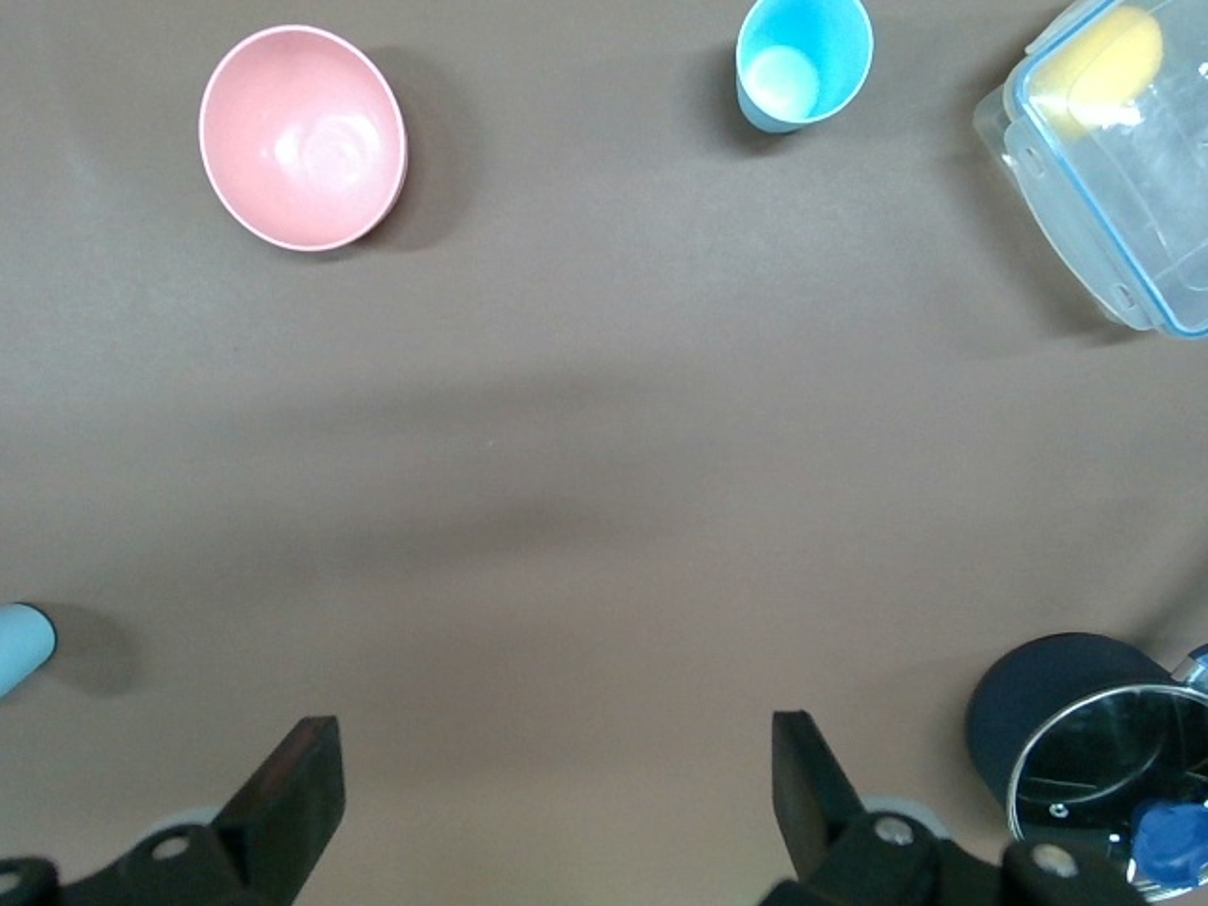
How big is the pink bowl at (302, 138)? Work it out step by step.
Real size ~ 13.4 cm
Edge pixels: (230, 211), (374, 67)
Size in the image = sqrt((374 - 230)**2 + (211 - 67)**2) = 204 px
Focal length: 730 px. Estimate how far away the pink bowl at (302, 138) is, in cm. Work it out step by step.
Depth = focal length * real size / size in the image = 730 * 13.4 / 204 = 48.0 cm
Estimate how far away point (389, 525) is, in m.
0.568
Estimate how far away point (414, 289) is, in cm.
52.7
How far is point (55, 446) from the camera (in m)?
0.569
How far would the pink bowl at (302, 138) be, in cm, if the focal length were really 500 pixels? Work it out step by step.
Depth = focal length * real size / size in the image = 500 * 13.4 / 204 = 32.8 cm
